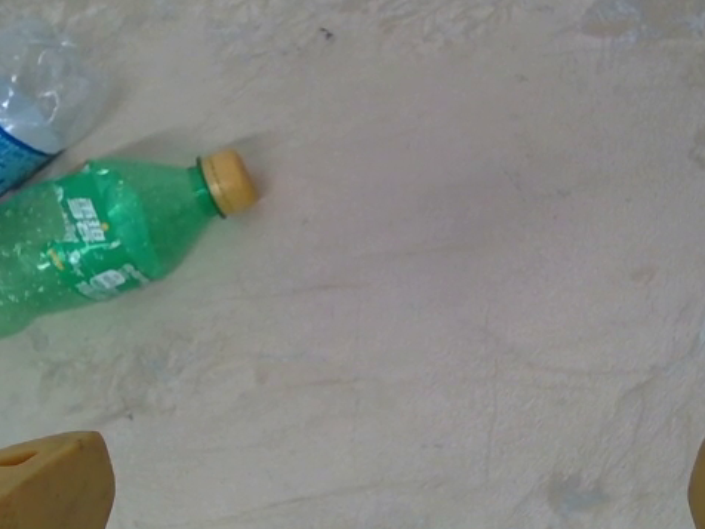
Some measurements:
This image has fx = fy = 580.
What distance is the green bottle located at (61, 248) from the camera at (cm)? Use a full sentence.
In this image, the depth of the green bottle located at (61, 248) is roughly 26.1 cm.
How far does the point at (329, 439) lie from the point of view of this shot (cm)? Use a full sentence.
Measured from the camera, the point at (329, 439) is 26.0 cm away.
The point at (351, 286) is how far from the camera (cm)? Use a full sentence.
The point at (351, 286) lies at roughly 27.4 cm from the camera.
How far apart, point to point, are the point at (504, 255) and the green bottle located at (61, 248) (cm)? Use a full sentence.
The green bottle located at (61, 248) lies at a distance from the point at (504, 255) of about 19.4 cm.
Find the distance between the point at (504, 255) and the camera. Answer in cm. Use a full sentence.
The z-distance from the camera to the point at (504, 255) is 25.7 cm.
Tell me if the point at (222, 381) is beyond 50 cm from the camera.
No.
